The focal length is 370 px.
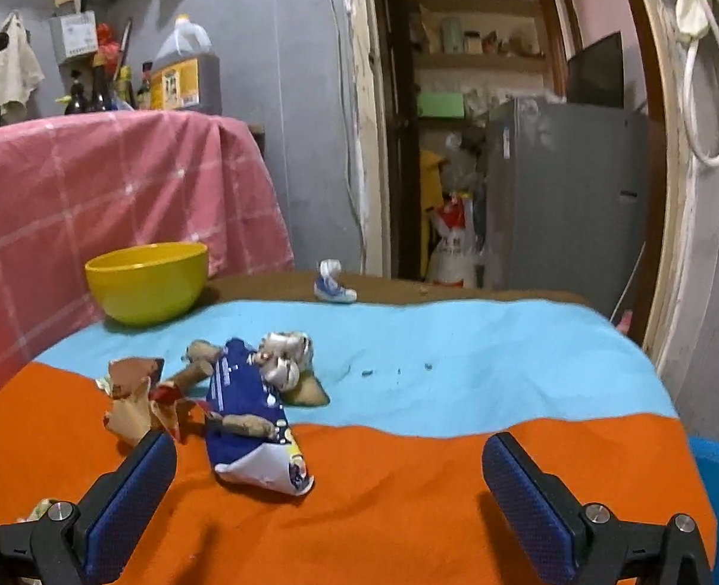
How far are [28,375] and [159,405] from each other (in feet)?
0.67

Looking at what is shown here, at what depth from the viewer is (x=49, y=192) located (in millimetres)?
272

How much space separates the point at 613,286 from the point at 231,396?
119.7 cm

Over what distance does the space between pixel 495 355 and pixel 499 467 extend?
13.7cm

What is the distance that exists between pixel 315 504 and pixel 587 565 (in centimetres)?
10.5

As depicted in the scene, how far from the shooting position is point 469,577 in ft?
0.30

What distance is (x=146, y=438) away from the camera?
90 mm

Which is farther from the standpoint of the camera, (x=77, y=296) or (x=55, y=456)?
(x=77, y=296)

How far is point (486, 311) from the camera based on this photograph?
27.8 centimetres

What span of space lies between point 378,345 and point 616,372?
6.54 inches

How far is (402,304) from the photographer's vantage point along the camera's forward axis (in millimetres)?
309

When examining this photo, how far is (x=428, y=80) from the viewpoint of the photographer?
5.633 ft

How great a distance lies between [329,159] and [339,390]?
1.982 feet

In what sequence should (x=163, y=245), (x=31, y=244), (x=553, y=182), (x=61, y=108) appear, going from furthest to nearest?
(x=553, y=182) → (x=61, y=108) → (x=163, y=245) → (x=31, y=244)

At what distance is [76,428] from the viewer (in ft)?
0.54

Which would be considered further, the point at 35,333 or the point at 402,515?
the point at 35,333

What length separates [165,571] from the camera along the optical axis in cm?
8.9

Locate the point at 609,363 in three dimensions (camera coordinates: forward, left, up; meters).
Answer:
(0.179, -0.151, -0.038)

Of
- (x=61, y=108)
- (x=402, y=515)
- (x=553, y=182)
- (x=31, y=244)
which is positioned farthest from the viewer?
(x=553, y=182)

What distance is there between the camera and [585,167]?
35.25 inches

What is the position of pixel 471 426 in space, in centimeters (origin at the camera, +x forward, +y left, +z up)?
(17.0, -5.8, -6.6)

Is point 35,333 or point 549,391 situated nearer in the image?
point 549,391

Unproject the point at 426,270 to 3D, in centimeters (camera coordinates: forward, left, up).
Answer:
(168.1, -31.1, 10.3)
